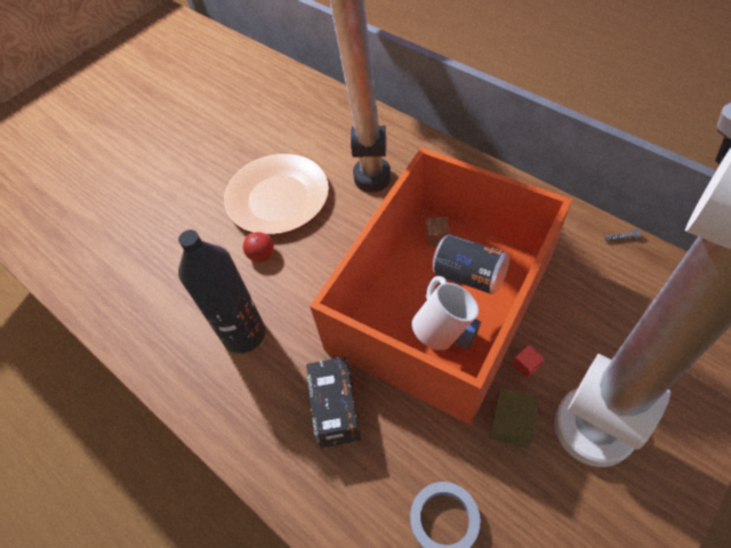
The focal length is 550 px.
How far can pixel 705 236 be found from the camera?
47.3 cm

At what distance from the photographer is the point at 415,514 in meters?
0.86

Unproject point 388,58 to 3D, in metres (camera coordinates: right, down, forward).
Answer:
(0.059, -0.539, 1.388)

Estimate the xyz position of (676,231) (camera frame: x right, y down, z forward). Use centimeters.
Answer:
(65.9, -9.1, 117.3)

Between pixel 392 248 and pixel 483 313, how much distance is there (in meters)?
0.23

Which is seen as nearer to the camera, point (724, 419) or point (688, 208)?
point (724, 419)

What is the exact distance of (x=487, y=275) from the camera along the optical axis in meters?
0.89

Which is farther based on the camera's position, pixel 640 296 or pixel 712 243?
pixel 640 296

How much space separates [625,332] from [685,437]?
7.89 inches

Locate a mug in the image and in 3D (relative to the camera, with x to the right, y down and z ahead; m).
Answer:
[438, 320], at (0.116, 0.074, 0.883)

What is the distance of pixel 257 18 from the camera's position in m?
1.64

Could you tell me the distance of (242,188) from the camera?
50.13 inches

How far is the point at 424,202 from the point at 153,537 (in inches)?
44.31

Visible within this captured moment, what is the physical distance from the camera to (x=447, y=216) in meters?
1.19

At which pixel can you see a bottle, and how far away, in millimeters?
(219, 293), 884 millimeters

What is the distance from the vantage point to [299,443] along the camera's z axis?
3.131ft

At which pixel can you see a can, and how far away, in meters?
[471, 264], 0.901 meters

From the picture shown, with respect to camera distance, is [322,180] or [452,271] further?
[322,180]

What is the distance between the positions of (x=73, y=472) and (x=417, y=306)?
116.7 cm

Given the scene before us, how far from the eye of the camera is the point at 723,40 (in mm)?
2370
